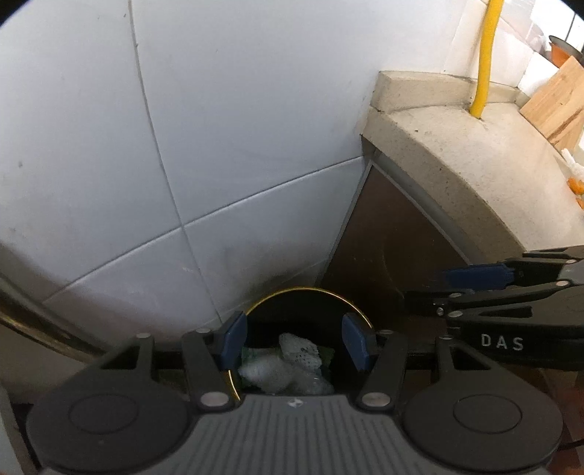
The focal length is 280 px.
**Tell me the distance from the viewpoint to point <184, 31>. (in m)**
About 0.113 meters from the camera.

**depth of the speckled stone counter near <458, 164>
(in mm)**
Close to 211 millimeters.

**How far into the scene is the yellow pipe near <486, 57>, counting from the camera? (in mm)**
236 millimeters from the camera.

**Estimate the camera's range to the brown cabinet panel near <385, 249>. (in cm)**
Roughly 36.8 centimeters from the viewpoint.

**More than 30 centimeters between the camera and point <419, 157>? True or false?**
false

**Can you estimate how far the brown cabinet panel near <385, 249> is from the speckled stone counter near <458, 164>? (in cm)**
About 17.9 centimeters, straight-line.

